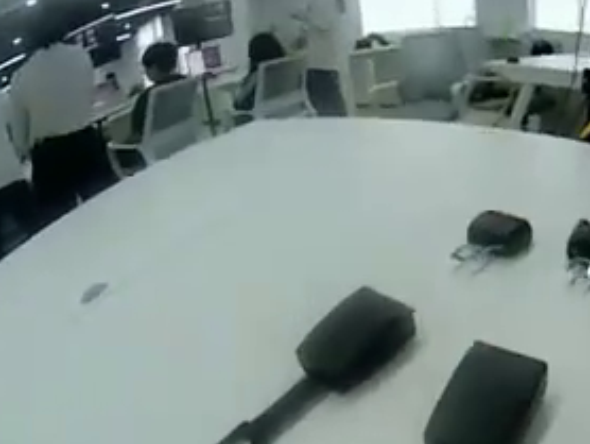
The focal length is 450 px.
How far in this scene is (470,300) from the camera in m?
0.321

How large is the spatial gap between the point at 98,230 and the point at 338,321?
0.508 meters

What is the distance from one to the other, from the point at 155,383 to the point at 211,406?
0.059 metres

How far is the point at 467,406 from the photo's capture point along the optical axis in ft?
0.667

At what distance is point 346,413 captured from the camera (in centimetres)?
25.4

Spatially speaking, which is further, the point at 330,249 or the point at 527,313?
the point at 330,249

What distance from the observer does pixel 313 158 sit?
27.59 inches

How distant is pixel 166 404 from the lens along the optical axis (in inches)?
11.58

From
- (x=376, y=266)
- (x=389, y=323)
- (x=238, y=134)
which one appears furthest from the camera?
(x=238, y=134)

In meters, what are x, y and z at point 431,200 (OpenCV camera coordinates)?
(0.150, -0.026, 0.486)

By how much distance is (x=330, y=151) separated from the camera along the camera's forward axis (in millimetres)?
718

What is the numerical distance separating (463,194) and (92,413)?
0.432 metres

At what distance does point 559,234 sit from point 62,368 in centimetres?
48.3

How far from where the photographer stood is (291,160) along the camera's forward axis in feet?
2.346

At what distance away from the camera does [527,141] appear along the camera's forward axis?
2.117 ft

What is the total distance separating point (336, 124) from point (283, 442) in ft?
2.346

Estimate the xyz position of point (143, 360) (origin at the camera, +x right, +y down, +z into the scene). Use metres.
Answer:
(-0.129, 0.102, 0.344)

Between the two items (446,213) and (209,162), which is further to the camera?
(209,162)

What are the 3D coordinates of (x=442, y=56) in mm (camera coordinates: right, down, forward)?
(804, -1039, 2512)

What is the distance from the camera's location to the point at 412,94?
8.693ft

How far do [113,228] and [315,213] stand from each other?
328 mm

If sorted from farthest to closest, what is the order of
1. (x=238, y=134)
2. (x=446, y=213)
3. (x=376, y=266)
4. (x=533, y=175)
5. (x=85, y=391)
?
(x=238, y=134), (x=533, y=175), (x=446, y=213), (x=376, y=266), (x=85, y=391)

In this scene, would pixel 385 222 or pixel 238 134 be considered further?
pixel 238 134
